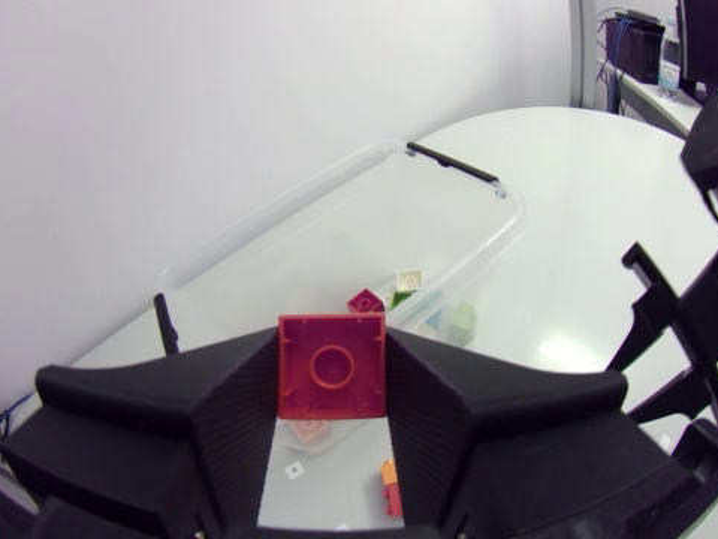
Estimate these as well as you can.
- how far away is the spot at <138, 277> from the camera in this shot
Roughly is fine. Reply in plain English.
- 48 cm from the camera.
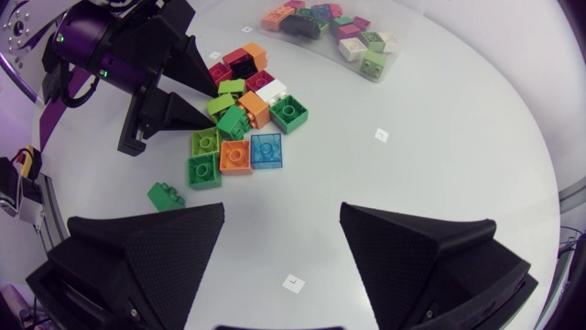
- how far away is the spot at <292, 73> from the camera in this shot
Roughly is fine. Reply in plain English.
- 28 cm from the camera.
